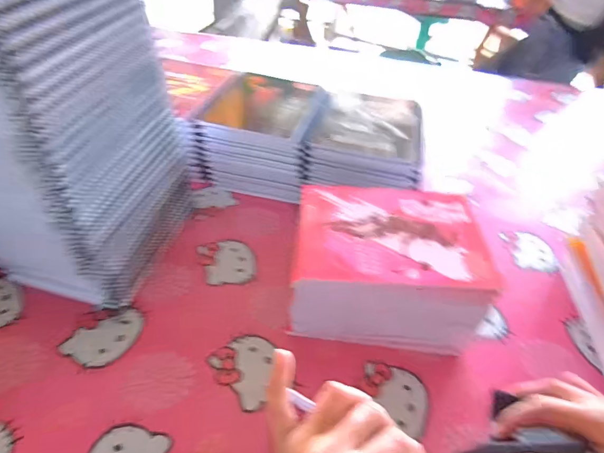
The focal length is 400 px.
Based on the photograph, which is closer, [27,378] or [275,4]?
[27,378]

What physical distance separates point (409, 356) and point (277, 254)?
0.210 meters

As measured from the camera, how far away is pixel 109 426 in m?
0.373

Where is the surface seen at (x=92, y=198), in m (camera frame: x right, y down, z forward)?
(-0.198, -0.027, 0.376)

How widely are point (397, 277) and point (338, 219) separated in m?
0.094

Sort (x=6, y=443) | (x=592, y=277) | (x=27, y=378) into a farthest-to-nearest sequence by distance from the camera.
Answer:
(x=592, y=277) → (x=27, y=378) → (x=6, y=443)

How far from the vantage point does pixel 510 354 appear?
0.458m

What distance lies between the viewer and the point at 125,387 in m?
0.399

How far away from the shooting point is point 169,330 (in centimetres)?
45.2

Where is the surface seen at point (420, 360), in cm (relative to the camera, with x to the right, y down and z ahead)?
(13.2, 14.9, 44.5)

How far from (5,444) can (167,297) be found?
0.196 meters

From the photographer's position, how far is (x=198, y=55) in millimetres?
1072

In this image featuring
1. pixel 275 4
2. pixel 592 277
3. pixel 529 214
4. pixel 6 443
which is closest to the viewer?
pixel 6 443

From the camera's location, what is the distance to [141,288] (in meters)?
0.486

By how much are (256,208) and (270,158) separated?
0.081 meters

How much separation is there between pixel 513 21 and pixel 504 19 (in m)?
0.162

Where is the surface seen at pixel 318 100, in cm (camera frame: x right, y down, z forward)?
(2.6, -20.3, 64.2)

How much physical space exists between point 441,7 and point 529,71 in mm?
515

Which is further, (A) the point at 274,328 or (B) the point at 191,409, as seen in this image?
(A) the point at 274,328

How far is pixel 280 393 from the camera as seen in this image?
0.248m

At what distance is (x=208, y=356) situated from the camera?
0.433 meters

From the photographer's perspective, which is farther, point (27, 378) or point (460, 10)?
point (460, 10)

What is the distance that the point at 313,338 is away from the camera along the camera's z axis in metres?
0.457
